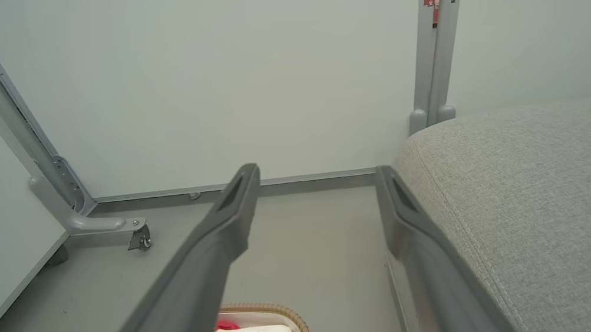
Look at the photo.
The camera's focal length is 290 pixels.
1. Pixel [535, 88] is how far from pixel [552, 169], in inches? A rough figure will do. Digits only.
20
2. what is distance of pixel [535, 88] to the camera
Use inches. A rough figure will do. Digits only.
26
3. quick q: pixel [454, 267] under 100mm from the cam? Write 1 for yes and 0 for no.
1
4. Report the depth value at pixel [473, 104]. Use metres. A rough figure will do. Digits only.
0.68
